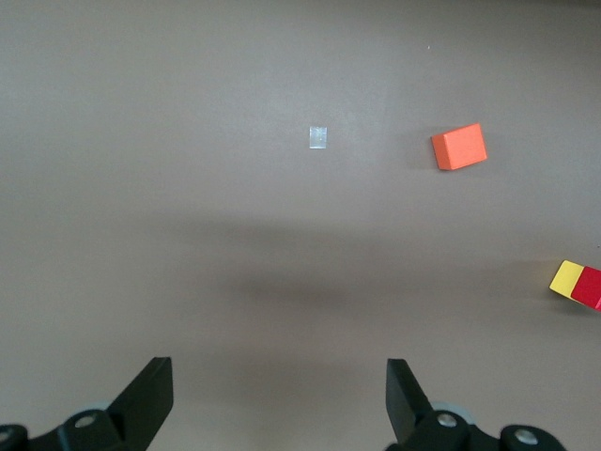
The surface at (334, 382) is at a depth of 59 centimeters.
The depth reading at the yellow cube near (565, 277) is 54 centimeters.
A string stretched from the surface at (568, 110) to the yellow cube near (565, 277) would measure 24 centimeters.
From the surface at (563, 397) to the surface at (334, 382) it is 38 centimeters.
